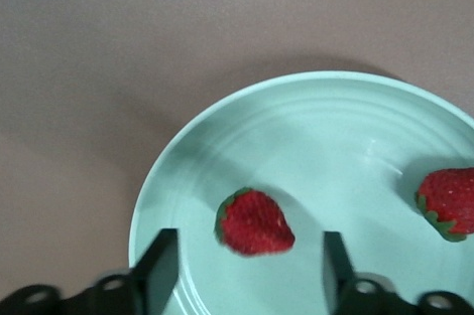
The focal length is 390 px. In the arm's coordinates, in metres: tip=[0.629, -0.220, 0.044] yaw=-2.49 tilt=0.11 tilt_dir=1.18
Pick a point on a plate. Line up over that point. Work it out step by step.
Plate: at (342, 146)
Where the gripper would land: (258, 236)
Error right in the image ~ 0.041 m
Error up in the image ~ 0.040 m
Image right, in the arm's axes = (cos(yaw), sin(yaw)) = (cos(-2.49), sin(-2.49)) = (-0.795, -0.606)
Image up, in the arm's axes = (-sin(yaw), cos(yaw)) = (0.606, -0.795)
Move = error right * image right + error up * image up = 0.041 * (-0.795, -0.606) + 0.040 * (0.606, -0.795) = (-0.008, -0.057) m
Target = tip + move = (0.629, -0.220) + (-0.008, -0.057) = (0.621, -0.277) m
Distance to move = sqrt((-0.008)**2 + (-0.057)**2) = 0.058 m
Lined up before moving (within 0.02 m)? 0.058 >= 0.02, so no
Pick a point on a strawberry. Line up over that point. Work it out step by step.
Strawberry: at (454, 197)
Where the gripper would land: (258, 236)
Error right in the image ~ 0.089 m
Error up in the image ~ 0.021 m
Image right, in the arm's axes = (cos(yaw), sin(yaw)) = (cos(-2.49), sin(-2.49)) = (-0.795, -0.606)
Image up, in the arm's axes = (-sin(yaw), cos(yaw)) = (0.606, -0.795)
Move = error right * image right + error up * image up = 0.089 * (-0.795, -0.606) + 0.021 * (0.606, -0.795) = (-0.058, -0.071) m
Target = tip + move = (0.629, -0.220) + (-0.058, -0.071) = (0.571, -0.291) m
Distance to move = sqrt((-0.058)**2 + (-0.071)**2) = 0.092 m
Lined up before moving (within 0.02 m)? 0.092 >= 0.02, so no
